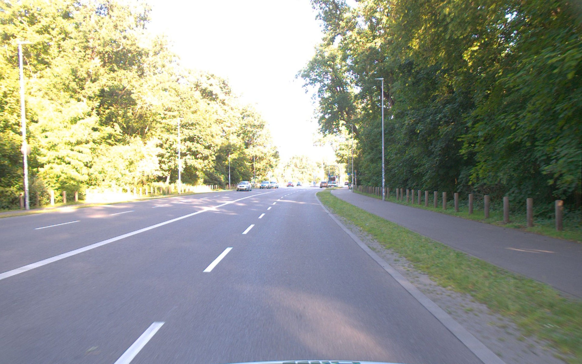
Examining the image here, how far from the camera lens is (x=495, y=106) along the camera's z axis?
18278mm

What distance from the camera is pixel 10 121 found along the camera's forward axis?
26151 millimetres

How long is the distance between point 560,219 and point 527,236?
9.07ft

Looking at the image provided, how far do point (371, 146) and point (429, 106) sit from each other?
740 inches

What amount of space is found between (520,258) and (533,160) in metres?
7.65

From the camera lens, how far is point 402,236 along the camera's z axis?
1357cm

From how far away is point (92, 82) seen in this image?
48.1 metres

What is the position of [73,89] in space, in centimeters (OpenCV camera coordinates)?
(-1810, -699, 3991)

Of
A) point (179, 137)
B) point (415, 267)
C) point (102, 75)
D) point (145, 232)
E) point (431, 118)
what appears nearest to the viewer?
point (415, 267)

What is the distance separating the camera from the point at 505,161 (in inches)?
754

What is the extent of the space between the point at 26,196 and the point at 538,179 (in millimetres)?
26285

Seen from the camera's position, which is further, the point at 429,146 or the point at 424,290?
the point at 429,146

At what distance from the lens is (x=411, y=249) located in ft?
35.7

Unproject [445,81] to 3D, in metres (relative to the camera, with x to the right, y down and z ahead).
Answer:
(7.24, -4.49, 23.65)

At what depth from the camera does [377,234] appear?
14.5m

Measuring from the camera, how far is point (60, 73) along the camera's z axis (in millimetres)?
47132

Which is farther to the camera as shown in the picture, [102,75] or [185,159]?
[185,159]

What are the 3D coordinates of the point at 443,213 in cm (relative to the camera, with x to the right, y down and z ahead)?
(673, 150, 2235)

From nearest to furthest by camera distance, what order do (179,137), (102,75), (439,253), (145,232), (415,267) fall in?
1. (415,267)
2. (439,253)
3. (145,232)
4. (102,75)
5. (179,137)

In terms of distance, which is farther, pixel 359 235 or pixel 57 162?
pixel 57 162

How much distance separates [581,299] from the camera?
20.4ft

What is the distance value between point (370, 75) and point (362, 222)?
2524 centimetres

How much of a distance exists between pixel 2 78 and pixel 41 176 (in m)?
7.76
